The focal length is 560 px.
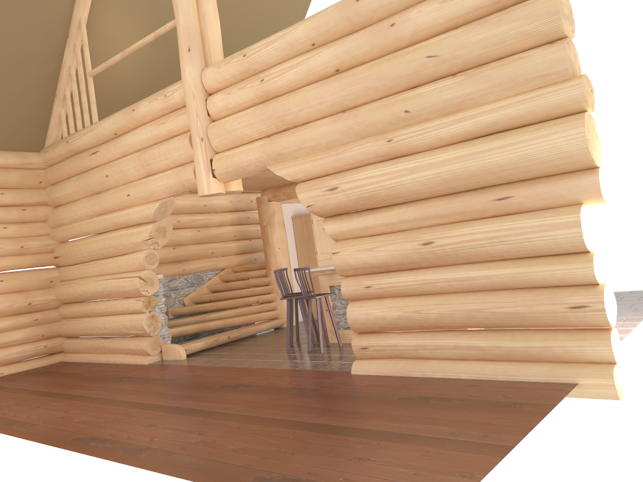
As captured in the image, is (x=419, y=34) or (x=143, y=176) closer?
(x=419, y=34)

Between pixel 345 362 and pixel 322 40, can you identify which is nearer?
pixel 322 40

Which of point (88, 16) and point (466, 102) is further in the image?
point (88, 16)

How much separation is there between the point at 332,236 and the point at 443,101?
2173mm

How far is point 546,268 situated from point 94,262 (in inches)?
340

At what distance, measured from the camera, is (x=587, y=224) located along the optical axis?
17.1 feet

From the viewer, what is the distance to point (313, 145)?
7045 mm

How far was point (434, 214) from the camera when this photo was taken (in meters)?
6.11

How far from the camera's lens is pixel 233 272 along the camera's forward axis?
13055mm

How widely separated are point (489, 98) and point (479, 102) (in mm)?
106

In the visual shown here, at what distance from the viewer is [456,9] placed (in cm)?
577

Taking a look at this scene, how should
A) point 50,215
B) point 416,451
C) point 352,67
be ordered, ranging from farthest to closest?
point 50,215 > point 352,67 > point 416,451

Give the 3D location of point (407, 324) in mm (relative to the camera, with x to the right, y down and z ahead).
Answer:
(971, 946, 6330)

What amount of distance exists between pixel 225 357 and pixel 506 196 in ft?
18.2

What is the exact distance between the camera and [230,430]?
5.16 metres

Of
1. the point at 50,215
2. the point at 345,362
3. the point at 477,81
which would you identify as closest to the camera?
the point at 477,81

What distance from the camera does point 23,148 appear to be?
1144 centimetres

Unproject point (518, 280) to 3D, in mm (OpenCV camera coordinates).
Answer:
(1941, 394, 5498)

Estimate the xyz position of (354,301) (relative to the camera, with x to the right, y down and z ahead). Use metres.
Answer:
(0.40, 0.75, 6.88)

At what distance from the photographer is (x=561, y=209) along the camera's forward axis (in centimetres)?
529

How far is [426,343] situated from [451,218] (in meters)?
1.41

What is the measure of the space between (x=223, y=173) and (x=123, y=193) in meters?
2.61

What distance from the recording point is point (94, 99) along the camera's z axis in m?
10.6
